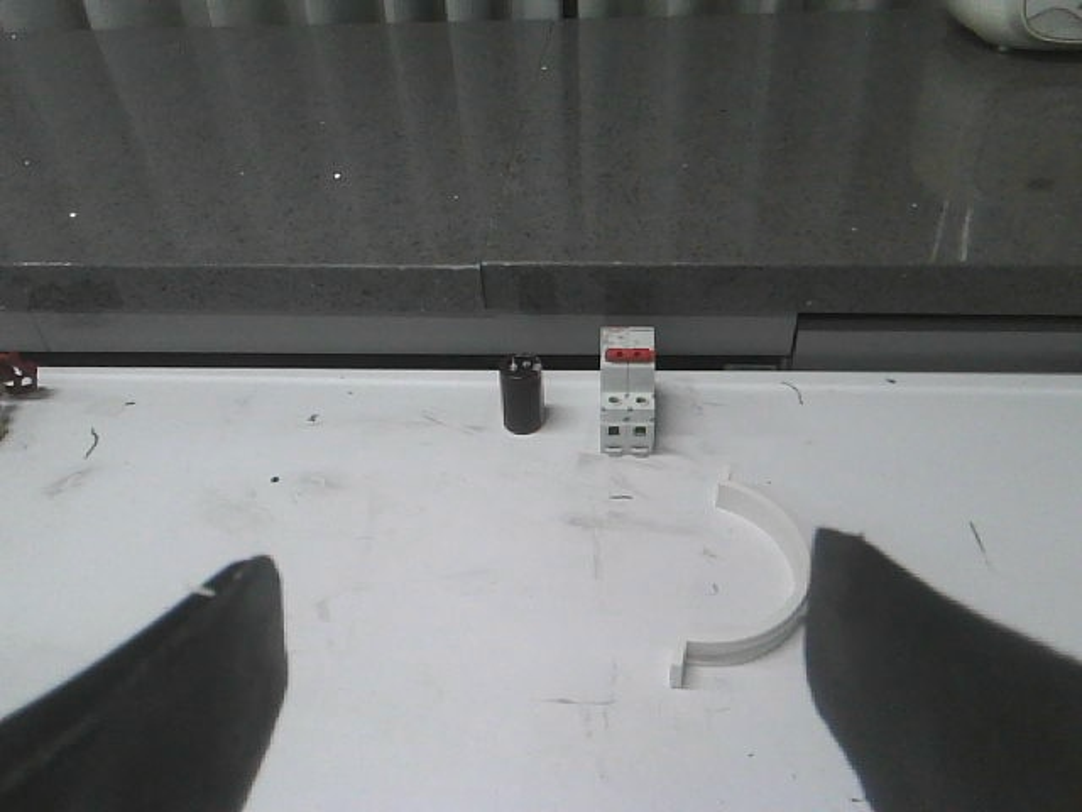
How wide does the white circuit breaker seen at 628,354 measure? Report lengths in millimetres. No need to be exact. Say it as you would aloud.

thirty-four millimetres

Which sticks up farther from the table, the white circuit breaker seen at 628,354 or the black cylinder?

the white circuit breaker

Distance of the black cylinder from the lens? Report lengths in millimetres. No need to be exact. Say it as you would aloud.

five hundred sixty-one millimetres

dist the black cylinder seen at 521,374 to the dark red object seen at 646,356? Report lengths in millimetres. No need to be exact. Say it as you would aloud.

eighty-six millimetres

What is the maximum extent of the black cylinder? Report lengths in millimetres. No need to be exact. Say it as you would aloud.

fifty-seven millimetres

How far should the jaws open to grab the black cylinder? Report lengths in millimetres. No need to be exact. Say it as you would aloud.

twenty-eight millimetres

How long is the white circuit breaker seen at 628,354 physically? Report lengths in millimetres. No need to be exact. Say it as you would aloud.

eighty-four millimetres

